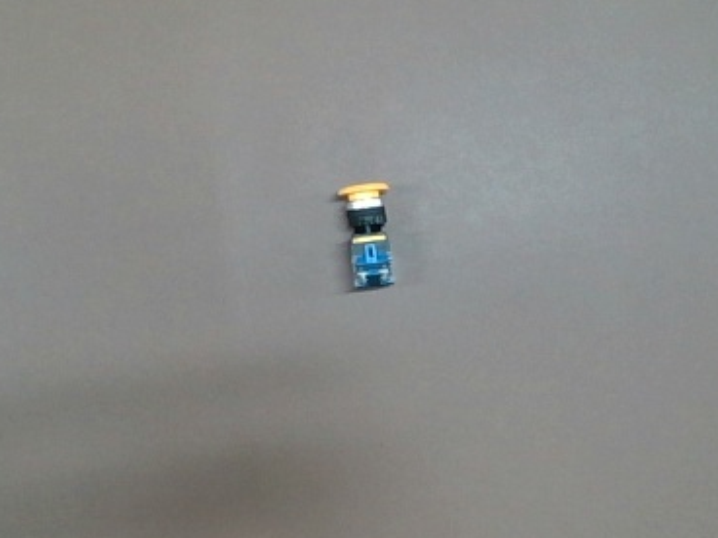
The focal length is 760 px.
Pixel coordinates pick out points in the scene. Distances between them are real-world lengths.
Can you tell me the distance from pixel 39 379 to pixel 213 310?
0.497 feet

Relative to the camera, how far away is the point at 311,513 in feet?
1.96

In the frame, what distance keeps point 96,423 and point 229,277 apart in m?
0.16

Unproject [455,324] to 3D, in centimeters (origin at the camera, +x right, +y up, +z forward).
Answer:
(7.5, -4.4, 59.5)

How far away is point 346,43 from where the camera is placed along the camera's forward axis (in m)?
0.59

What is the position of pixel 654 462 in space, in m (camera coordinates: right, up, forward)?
(0.234, -0.155, 0.598)

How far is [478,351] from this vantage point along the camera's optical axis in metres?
0.60

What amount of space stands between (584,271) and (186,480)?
35.6 centimetres

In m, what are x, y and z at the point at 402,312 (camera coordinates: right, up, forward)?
(0.034, -0.035, 0.595)

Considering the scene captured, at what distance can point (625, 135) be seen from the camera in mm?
593

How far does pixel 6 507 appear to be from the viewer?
0.60m

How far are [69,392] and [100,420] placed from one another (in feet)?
0.11

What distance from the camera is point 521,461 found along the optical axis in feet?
1.96

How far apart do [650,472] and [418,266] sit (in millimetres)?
248

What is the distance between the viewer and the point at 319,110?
59.2 cm

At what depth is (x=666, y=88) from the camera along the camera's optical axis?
0.59m

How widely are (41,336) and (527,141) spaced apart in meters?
0.41

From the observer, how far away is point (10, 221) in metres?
0.59
